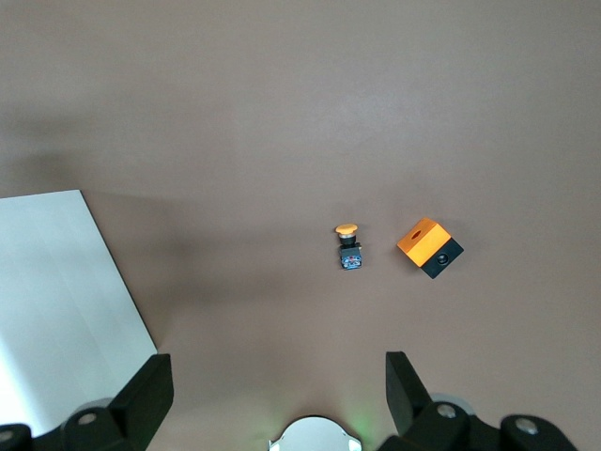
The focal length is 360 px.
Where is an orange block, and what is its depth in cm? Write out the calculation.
Pixel: (426, 237)
Edge pixels: (407, 256), (439, 225)
Size in the image = sqrt((439 - 407)^2 + (256 - 225)^2) = 45 px
Physical size: about 7.0 cm
Depth = focal length * physical size / size in the image = 360 * 7.0 / 45 = 56.0 cm
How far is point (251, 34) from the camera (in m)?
0.61
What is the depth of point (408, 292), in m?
0.68
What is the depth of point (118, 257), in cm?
69.0
